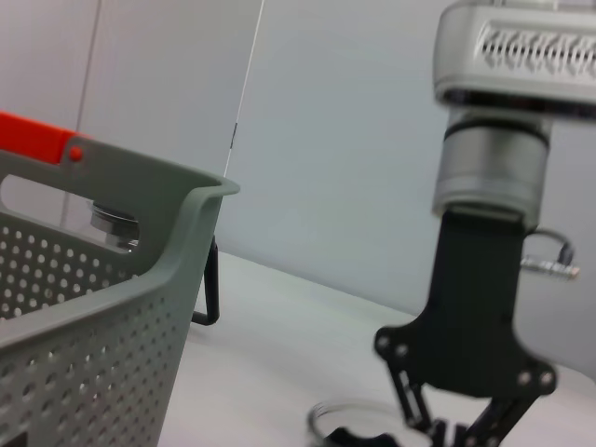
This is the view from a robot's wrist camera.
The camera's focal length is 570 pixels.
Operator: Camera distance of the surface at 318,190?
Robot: approximately 88 centimetres
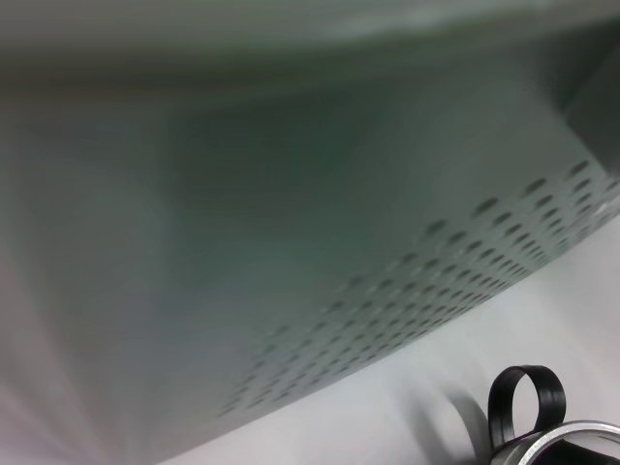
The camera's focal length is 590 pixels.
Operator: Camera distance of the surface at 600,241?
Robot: approximately 28 centimetres
